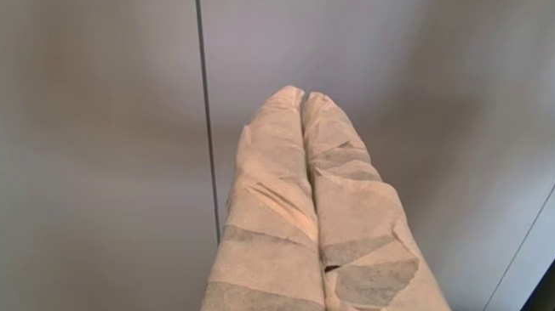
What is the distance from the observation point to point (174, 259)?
82.6 cm

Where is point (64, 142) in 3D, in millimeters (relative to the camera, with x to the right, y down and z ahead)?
(-249, -16, 629)

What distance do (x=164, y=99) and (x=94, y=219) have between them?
9.41 inches

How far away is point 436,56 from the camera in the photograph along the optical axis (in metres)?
0.579

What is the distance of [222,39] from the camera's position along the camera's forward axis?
1.789 ft

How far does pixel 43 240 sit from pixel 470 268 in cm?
65.3

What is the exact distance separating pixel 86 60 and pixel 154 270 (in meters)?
0.399

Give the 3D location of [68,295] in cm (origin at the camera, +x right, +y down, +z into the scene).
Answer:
(-33.8, 22.5, 87.7)

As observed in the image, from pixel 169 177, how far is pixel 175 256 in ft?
0.593

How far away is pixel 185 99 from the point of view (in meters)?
0.598

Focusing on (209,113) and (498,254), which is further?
(498,254)

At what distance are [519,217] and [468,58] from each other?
1.084ft

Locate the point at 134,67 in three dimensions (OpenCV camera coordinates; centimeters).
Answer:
(-14.8, -9.1, 56.1)

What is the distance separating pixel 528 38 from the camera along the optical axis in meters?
0.575

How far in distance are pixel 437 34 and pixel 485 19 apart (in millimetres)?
46

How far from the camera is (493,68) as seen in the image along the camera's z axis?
597 mm

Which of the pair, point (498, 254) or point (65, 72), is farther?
point (498, 254)

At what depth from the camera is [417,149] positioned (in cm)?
67.6

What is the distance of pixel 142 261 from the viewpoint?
2.687 ft

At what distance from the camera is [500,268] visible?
90.5cm
